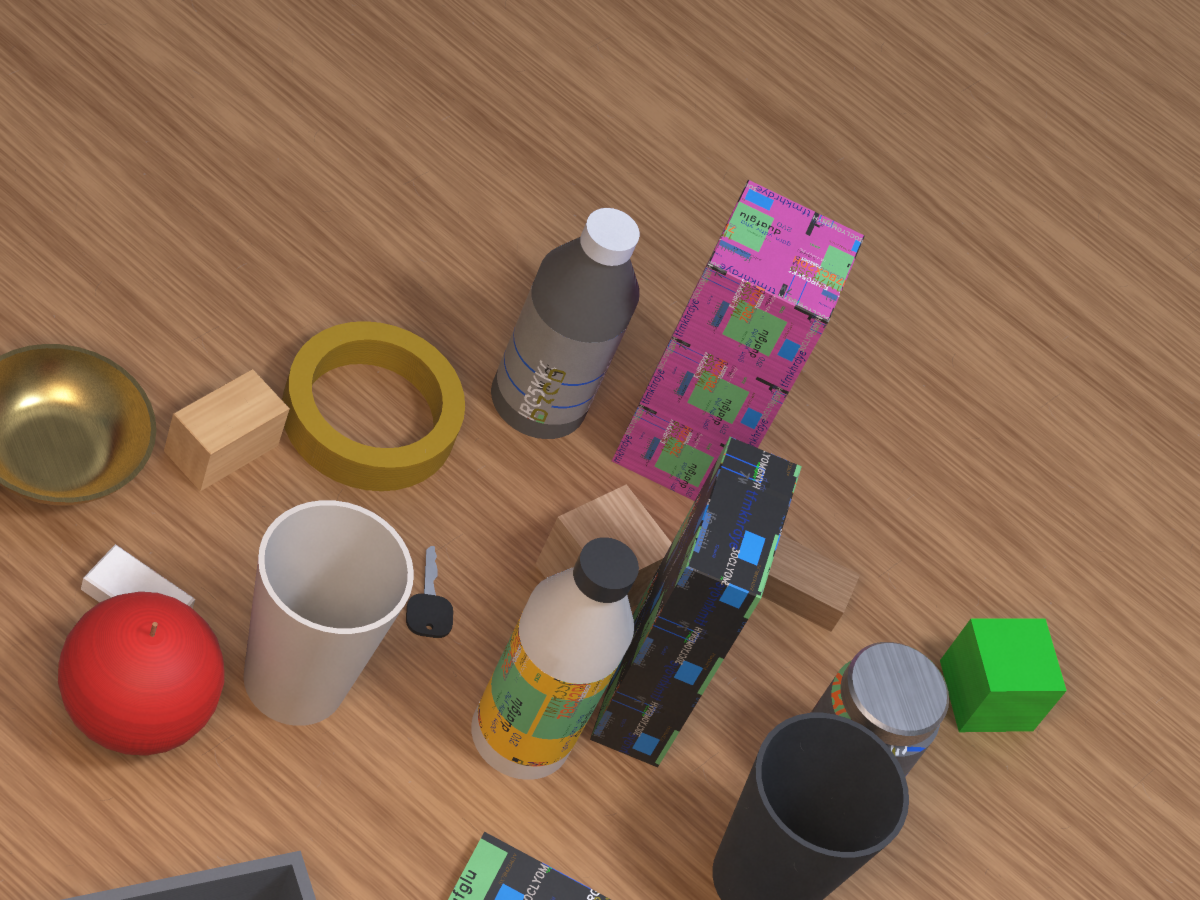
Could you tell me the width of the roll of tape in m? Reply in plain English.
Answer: The physical width of the roll of tape comes out to 0.10 m.
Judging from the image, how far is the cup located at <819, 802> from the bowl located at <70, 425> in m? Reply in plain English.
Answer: From the cup located at <819, 802> to the bowl located at <70, 425> it is 0.46 m.
